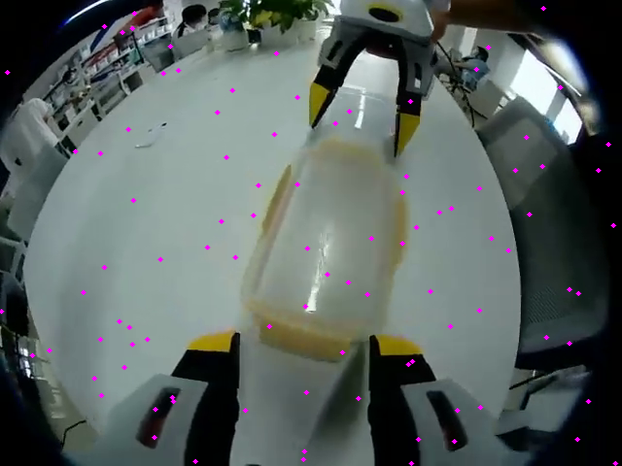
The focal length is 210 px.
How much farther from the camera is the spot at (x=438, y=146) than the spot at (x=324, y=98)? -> ~7.2cm
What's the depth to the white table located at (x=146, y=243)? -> ~16.9cm
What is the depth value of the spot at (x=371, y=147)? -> ~22.3cm
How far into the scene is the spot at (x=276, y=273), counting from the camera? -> ~16.0cm
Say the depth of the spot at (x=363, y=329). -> ~14.2cm
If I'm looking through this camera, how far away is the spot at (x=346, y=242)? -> ~17.1cm
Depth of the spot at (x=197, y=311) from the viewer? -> ~14.5cm
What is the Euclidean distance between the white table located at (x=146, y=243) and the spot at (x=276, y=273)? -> ~14.8cm
